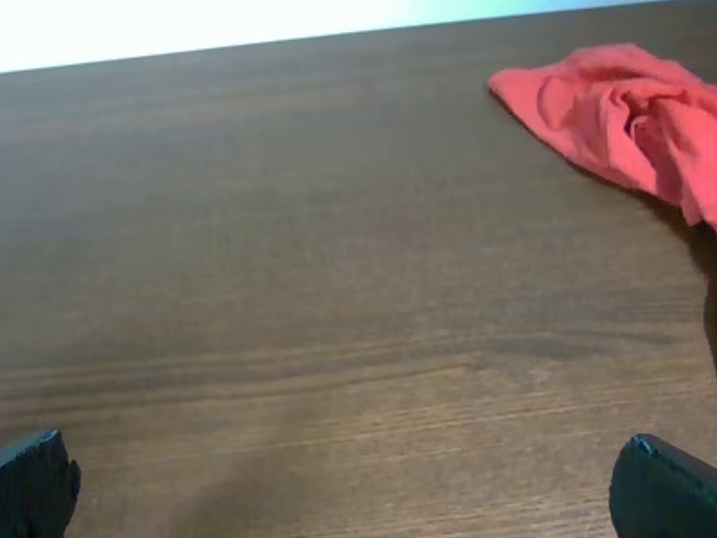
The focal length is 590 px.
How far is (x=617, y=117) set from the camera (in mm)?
382

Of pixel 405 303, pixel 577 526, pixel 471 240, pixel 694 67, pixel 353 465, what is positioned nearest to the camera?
pixel 577 526

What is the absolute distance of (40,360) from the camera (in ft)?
0.976

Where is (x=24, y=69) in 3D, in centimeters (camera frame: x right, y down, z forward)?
(-33.3, -19.9, 56.1)

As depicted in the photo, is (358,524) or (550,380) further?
(550,380)

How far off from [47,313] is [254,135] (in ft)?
0.670

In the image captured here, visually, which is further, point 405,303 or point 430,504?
point 405,303

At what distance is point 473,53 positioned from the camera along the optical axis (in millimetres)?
535

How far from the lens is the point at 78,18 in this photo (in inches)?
21.17

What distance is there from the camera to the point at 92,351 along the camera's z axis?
0.300 metres

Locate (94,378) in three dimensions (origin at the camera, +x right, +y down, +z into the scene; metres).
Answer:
(-0.132, 0.055, 0.287)

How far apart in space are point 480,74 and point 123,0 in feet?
1.115

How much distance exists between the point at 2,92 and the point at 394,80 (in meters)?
0.365

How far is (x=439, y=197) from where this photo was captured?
38.1cm

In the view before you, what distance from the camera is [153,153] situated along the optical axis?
436 mm

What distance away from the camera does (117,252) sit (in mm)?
356

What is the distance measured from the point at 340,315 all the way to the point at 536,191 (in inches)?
6.38

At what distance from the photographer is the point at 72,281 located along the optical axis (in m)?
0.339

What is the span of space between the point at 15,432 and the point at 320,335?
0.150 m

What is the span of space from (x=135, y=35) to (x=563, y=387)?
1.668ft

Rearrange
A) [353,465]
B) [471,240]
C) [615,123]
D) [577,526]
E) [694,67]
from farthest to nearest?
[694,67] → [615,123] → [471,240] → [353,465] → [577,526]

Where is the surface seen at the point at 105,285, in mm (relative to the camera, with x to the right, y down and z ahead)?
(-148, 9, 335)

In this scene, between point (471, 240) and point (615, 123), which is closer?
point (471, 240)
